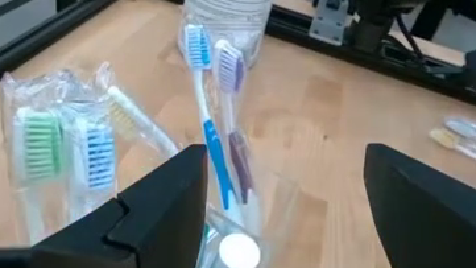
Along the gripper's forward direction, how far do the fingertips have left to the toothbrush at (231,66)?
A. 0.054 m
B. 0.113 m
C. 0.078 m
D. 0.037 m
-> B.
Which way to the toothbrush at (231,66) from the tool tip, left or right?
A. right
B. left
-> B.
